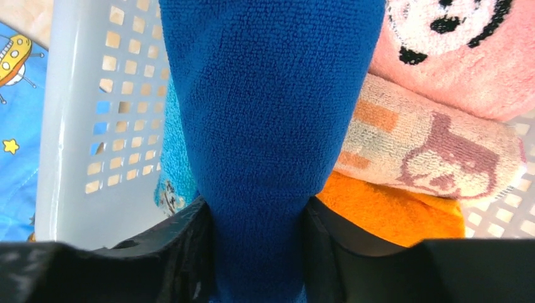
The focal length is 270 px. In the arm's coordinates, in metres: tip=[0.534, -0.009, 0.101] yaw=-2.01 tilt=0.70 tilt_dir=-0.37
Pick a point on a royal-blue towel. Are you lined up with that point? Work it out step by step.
Royal-blue towel: at (271, 95)
Where the gripper would land if lowered vertically: (260, 191)
Error right in the picture ≈ 0.008 m
Error up in the picture ≈ 0.049 m
Picture right, in the arm's axes = (cos(yaw), sin(yaw)) = (cos(-2.01), sin(-2.01)) = (-0.425, -0.905)
Picture up, in the arm's axes = (-sin(yaw), cos(yaw)) = (0.905, -0.425)
Move = error right · picture right + error up · picture up = 0.008 · (-0.425, -0.905) + 0.049 · (0.905, -0.425) = (0.041, -0.028) m
New position = tip + move = (0.534, -0.009) + (0.041, -0.028) = (0.575, -0.037) m
Distance to move = √(0.041² + (-0.028)²) = 0.050 m
Lined up (within 0.02 m)? 0.050 ≥ 0.02, so no
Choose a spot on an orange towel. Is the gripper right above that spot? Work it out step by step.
Orange towel: at (391, 215)
Where the gripper would land if lowered vertically: (260, 191)
Error right in the picture ≈ 0.079 m
Error up in the picture ≈ -0.020 m
Picture right, in the arm's axes = (cos(yaw), sin(yaw)) = (cos(-2.01), sin(-2.01)) = (-0.425, -0.905)
Picture up, in the arm's axes = (-sin(yaw), cos(yaw)) = (0.905, -0.425)
Move = error right · picture right + error up · picture up = 0.079 · (-0.425, -0.905) + (-0.020) · (0.905, -0.425) = (-0.052, -0.063) m
New position = tip + move = (0.534, -0.009) + (-0.052, -0.063) = (0.482, -0.072) m
Distance to move = √((-0.052)² + (-0.063)²) = 0.082 m
Lined up (within 0.02 m)? 0.082 ≥ 0.02, so no
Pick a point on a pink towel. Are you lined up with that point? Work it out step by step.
Pink towel: at (467, 56)
Where the gripper would land if lowered vertically: (260, 191)
Error right in the picture ≈ 0.106 m
Error up in the picture ≈ 0.072 m
Picture right, in the arm's axes = (cos(yaw), sin(yaw)) = (cos(-2.01), sin(-2.01)) = (-0.425, -0.905)
Picture up, in the arm's axes = (-sin(yaw), cos(yaw)) = (0.905, -0.425)
Move = error right · picture right + error up · picture up = 0.106 · (-0.425, -0.905) + 0.072 · (0.905, -0.425) = (0.020, -0.127) m
New position = tip + move = (0.534, -0.009) + (0.020, -0.127) = (0.554, -0.136) m
Distance to move = √(0.020² + (-0.127)²) = 0.129 m
Lined up (within 0.02 m)? 0.129 ≥ 0.02, so no
